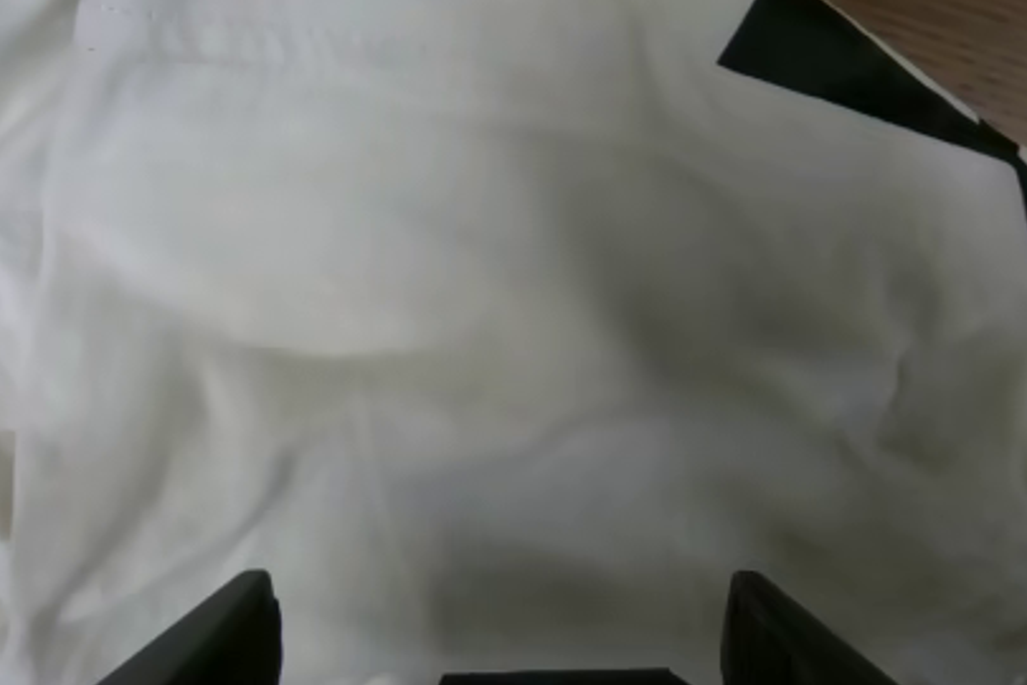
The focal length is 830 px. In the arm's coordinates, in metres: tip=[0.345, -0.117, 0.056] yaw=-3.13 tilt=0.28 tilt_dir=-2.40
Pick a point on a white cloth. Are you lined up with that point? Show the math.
White cloth: pixel (460, 295)
Spot straight below the gripper: (435, 415)
Gap right in the image ≈ 0.004 m
Gap up in the image ≈ 0.023 m
Image right, in the arm's axes = (cos(yaw), sin(yaw)) = (cos(-3.13), sin(-3.13)) = (-1.000, -0.012)
Image up, in the arm's axes = (-sin(yaw), cos(yaw)) = (0.012, -1.000)
Move = gap right × image right + gap up × image up = 0.004 × (-1.000, -0.012) + 0.023 × (0.012, -1.000) = (-0.004, -0.023) m
Target = tip + move = (0.345, -0.117) + (-0.004, -0.023) = (0.341, -0.140) m
Distance to move = √((-0.004)² + (-0.023)²) = 0.023 m
Lined up (within 0.02 m)? 0.023 ≥ 0.02, so no
